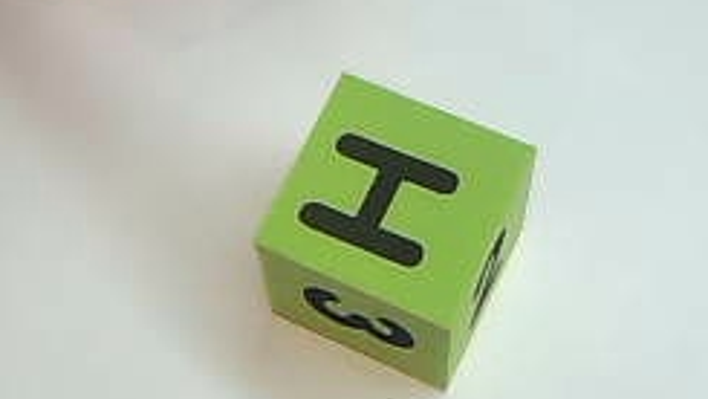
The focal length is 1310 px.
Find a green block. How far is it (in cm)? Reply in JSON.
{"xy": [391, 229], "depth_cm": 30.2}
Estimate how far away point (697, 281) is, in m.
0.34
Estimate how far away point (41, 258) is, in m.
0.36
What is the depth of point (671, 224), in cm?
35.2
